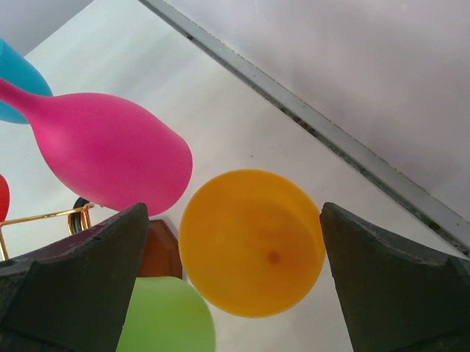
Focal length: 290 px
Seen from the wrist camera, the orange bowl at column 252, row 246 is offset from the fingertips by 1.1 centimetres to the right.
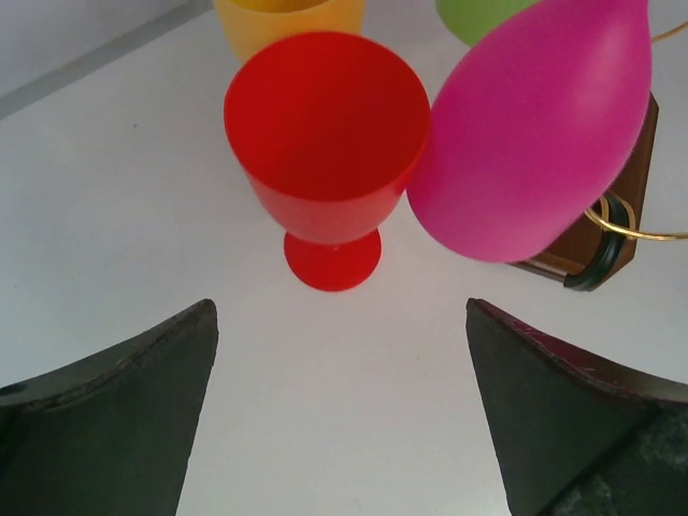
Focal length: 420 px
Seen from the wrist camera, the orange cup at column 254, row 24 is offset from the fingertips by 4.0 centimetres to the left.
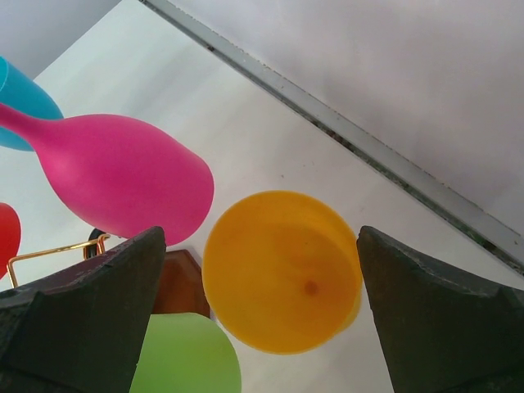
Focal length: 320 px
Seen from the wrist camera, the blue bowl at column 20, row 93 is offset from the fingertips by 24.6 centimetres to the left.
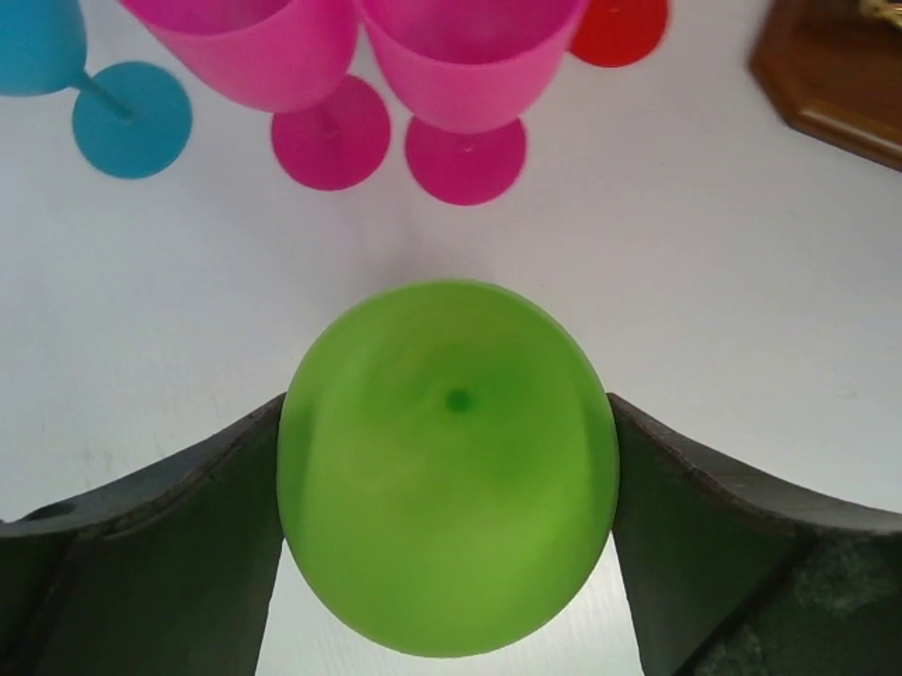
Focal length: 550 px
Seen from the wrist camera, the thin blue disc at column 136, row 144 is offset from the fingertips by 19.5 centimetres to the left.
